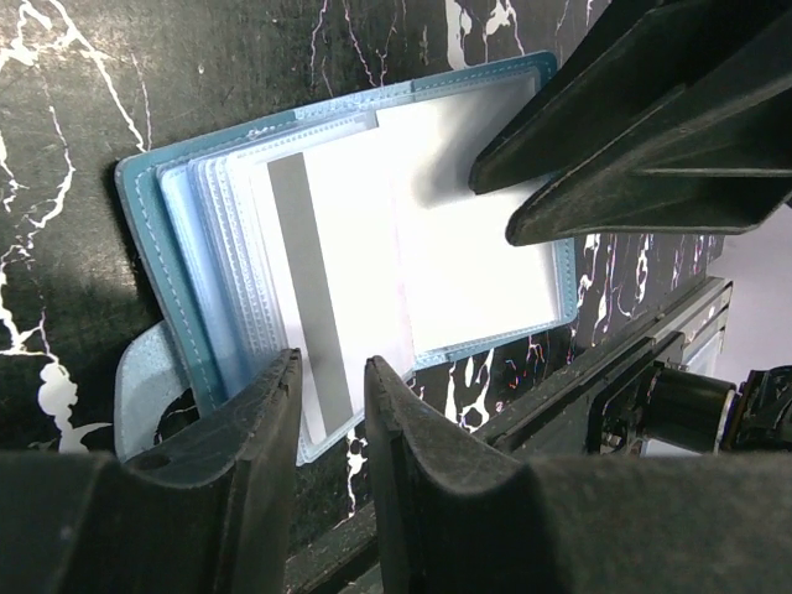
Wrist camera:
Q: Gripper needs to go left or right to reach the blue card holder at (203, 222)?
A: Left.
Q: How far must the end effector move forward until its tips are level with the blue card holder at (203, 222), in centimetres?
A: 1.7 cm.
